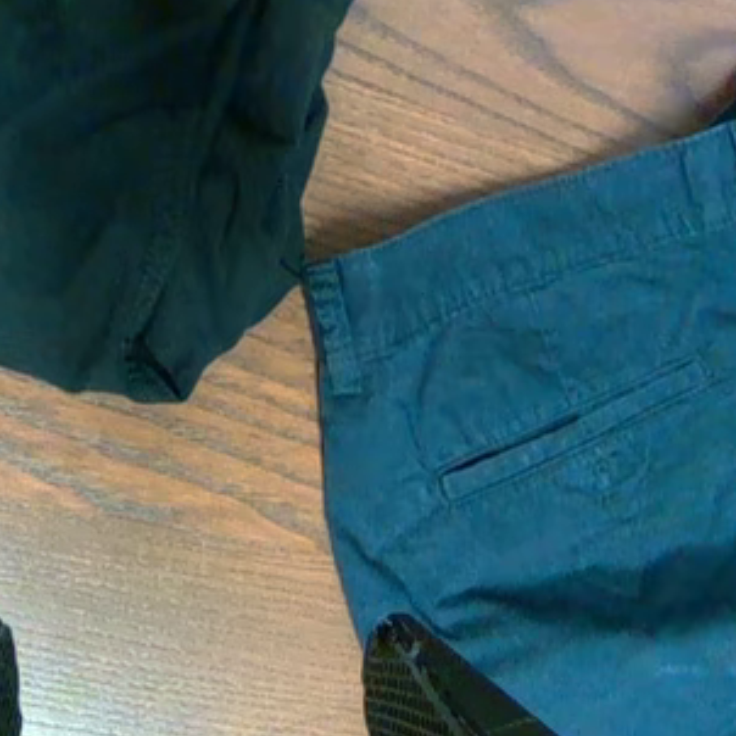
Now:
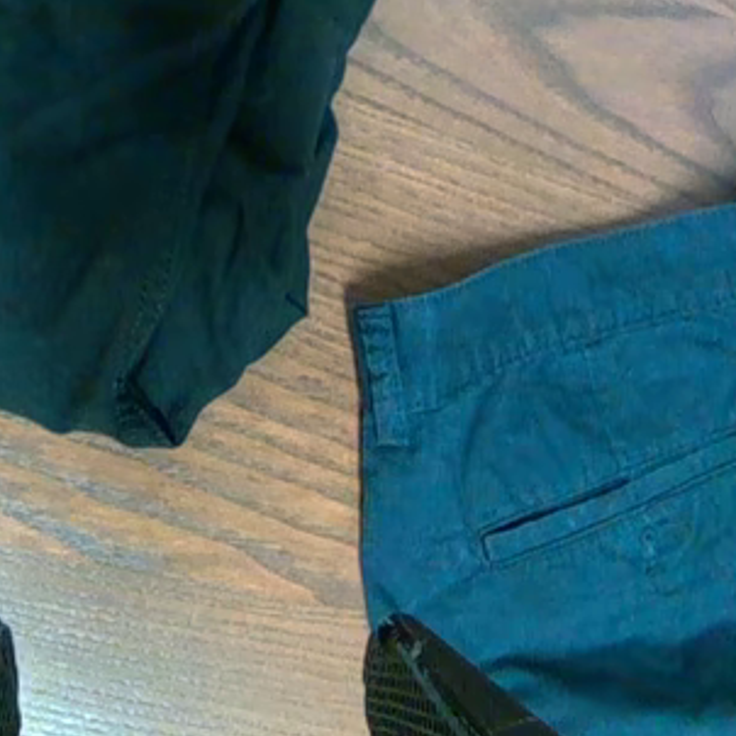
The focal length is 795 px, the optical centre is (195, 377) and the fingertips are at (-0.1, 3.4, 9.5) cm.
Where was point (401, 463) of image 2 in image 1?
[356, 411]
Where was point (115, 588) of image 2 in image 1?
[127, 539]
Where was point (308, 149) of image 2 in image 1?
[298, 122]
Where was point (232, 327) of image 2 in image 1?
[231, 291]
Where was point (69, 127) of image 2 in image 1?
[76, 108]
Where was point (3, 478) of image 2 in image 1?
[21, 438]
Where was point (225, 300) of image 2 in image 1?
[224, 265]
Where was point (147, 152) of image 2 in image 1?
[149, 128]
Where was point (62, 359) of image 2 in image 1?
[74, 323]
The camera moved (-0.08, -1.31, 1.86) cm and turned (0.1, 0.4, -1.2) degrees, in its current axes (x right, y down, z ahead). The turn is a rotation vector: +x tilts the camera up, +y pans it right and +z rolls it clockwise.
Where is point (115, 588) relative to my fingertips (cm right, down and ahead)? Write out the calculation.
Same point in image 1: (127, 539)
Lens distortion: small
With the camera's turn undone = (127, 539) rotated by (-0.1, -0.4, 1.2) degrees = (118, 539)
Parallax in y = 539 − 588 = -49 px
Pixels from centre = 539 − 377 = 162 px
Depth = (focal length × move down − pixels from centre × move ahead) / parallax = (795 × (-1.31) − 162 × 1.86) / (-49) = (-1041.45 − 301.32) / (-49) = -1342.77 / (-49) = 27.4 cm
Right of the camera = (x − centre x) × depth / focal length = (115 − 195) × 27.4 / 795 = -2.8 cm
Down from the camera = (y − centre y) × depth / focal length = (588 − 377) × 27.4 / 795 = 7.3 cm
From the fingertips = (right, down, depth) − fingertips = (-2.8, 7.3, 27.4) − (-0.1, 3.4, 9.5) = (-2.7, 3.9, 17.9) cm
Between the fingers? no
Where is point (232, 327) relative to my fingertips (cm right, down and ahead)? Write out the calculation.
Same point in image 1: (231, 291)
Lens distortion: small
With the camera's turn undone = (231, 291) rotated by (-0.1, -0.4, 1.2) degrees = (227, 293)
Parallax in y = 293 − 327 = -34 px
Pixels from centre = 293 − 377 = -84 px
Depth = (focal length × move down − pixels from centre × move ahead) / parallax = (795 × (-1.31) − (-84) × 1.86) / (-34) = (-1041.45 − (-156.24)) / (-34) = -885.21 / (-34) = 26.0 cm
Right of the camera = (x − centre x) × depth / focal length = (232 − 195) × 26.0 / 795 = 1.2 cm
Down from the camera = (y − centre y) × depth / focal length = (327 − 377) × 26.0 / 795 = -1.6 cm
From the fingertips = (right, down, depth) − fingertips = (1.2, -1.6, 26.0) − (-0.1, 3.4, 9.5) = (1.3, -5.0, 16.5) cm
Between the fingers? no
